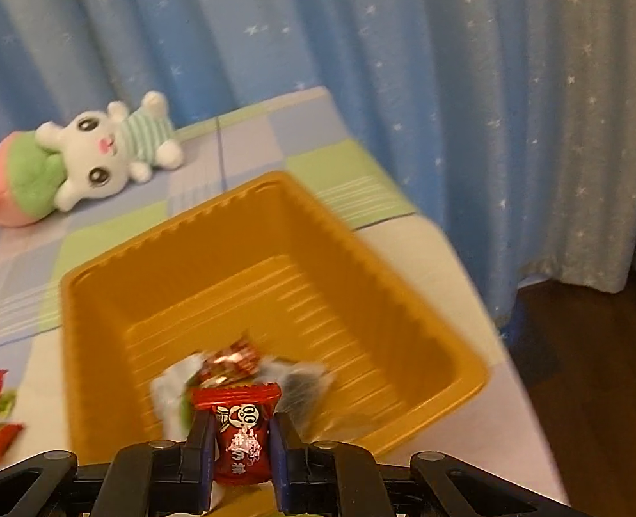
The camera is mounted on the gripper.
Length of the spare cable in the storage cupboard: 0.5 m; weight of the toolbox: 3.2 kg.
**Question:** From the camera, how far is the point at <558, 121>? No need to be exact.
**Answer:** Somewhere near 99cm.

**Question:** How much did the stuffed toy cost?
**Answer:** The photo can't show what the stuffed toy cost, so I can't tell.

**Question:** Is the point at <246, 169> out past 100cm from the camera? Answer yes or no.
**Answer:** no

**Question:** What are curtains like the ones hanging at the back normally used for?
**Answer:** Covering a window or giving privacy

**Question:** Which is more close to camera, the point at <35, 468> or the small shiny red candy near <240, 430>?
**Answer:** The nearer one is the point at <35, 468>.

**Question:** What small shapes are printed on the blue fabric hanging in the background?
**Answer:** Stars

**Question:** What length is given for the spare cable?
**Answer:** The spare cable's length is given as 0.5 m.

